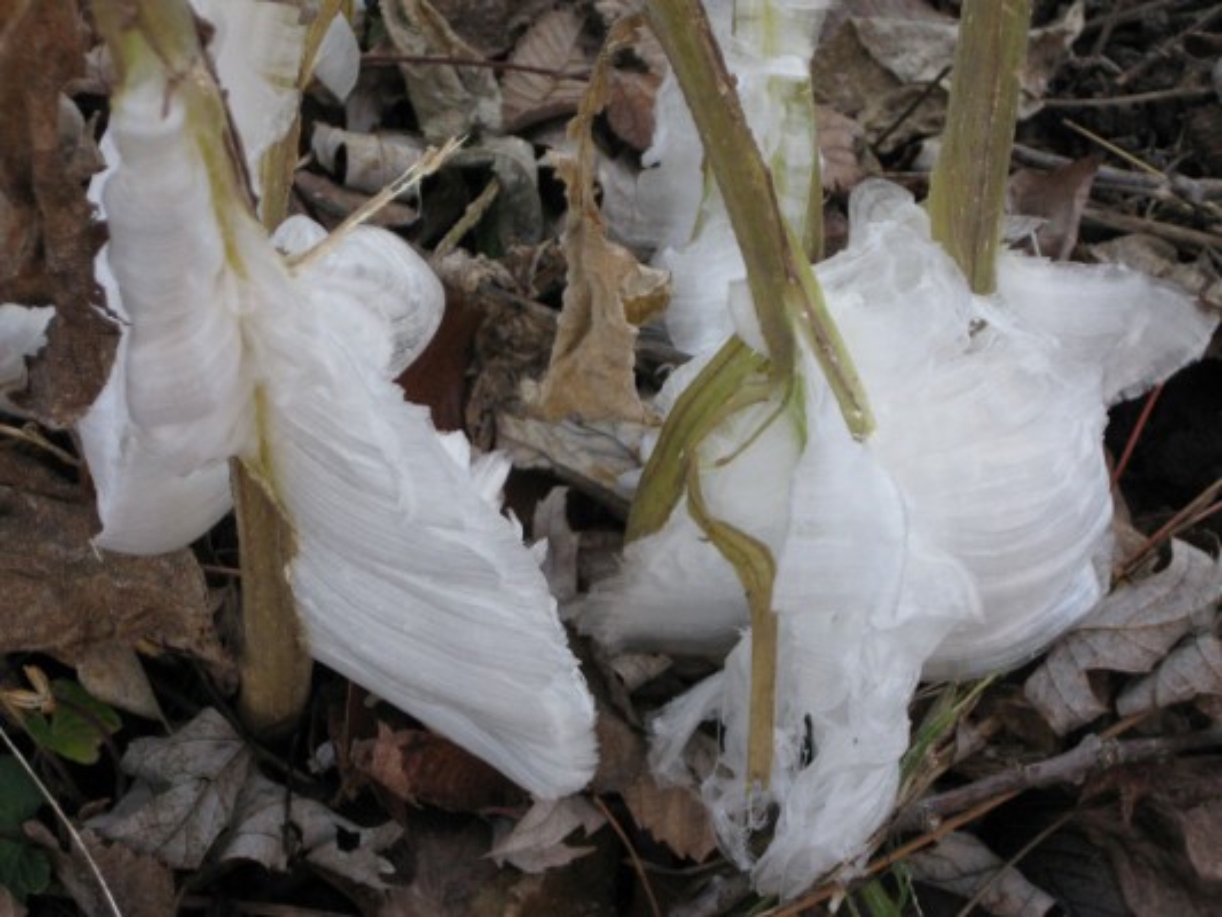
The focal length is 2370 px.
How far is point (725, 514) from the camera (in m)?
0.347
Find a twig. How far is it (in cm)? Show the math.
Pixel: (1055, 773)
Endpoints: (897, 819), (1220, 730)
Size in pixels = sqrt((1220 - 897)**2 + (819 - 730)**2) = 335 px
True size ~ 5.5 cm
Distance from the camera = focal length * true size / size in pixels = 2370 * 5.5 / 335 = 38.9 cm
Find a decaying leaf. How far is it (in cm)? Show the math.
Pixel: (597, 292)
Endpoints: (597, 416), (606, 49)
Size in pixels = sqrt((606 - 597)**2 + (416 - 49)**2) = 367 px
True size ~ 5.3 cm
Distance from the camera = focal length * true size / size in pixels = 2370 * 5.3 / 367 = 34.2 cm
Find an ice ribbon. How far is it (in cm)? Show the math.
Pixel: (899, 519)
Endpoints: (714, 808), (1064, 264)
Size in pixels = sqrt((1064 - 714)**2 + (808 - 264)**2) = 647 px
True size ~ 9.4 cm
Distance from the camera = focal length * true size / size in pixels = 2370 * 9.4 / 647 = 34.4 cm
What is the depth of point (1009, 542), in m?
0.343
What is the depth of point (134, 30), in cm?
26.7
